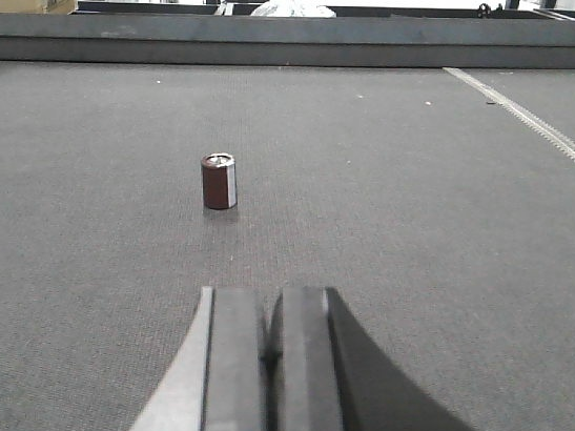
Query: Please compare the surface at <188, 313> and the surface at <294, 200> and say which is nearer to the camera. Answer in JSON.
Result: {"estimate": "surface at <188, 313>"}
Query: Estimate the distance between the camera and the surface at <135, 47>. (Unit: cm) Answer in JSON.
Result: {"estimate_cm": 91.3}
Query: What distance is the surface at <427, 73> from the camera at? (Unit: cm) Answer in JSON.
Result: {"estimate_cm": 91.1}
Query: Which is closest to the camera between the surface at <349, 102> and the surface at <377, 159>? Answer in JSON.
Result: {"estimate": "surface at <377, 159>"}
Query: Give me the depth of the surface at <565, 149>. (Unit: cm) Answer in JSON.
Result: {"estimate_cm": 61.8}
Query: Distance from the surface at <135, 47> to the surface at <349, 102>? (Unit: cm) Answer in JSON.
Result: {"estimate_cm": 41.9}
